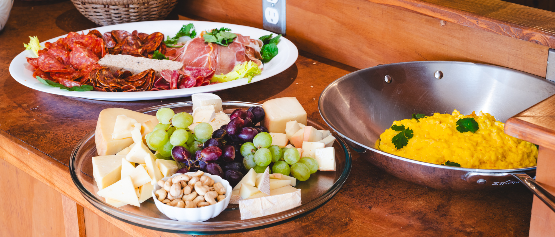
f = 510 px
> Tell me the actual length of the clear glass plate. Answer in inches.
12.4 in
> What distance is there between the white cheese wedge located at 270,203 and the clear glass plate located at 231,214? Answer in inches.
1.9 in
> longest dimension the white cheese wedge located at 270,203
Answer in inches.
2.8 in
> length the scrambled egg please
Answer in inches.
8.3 in
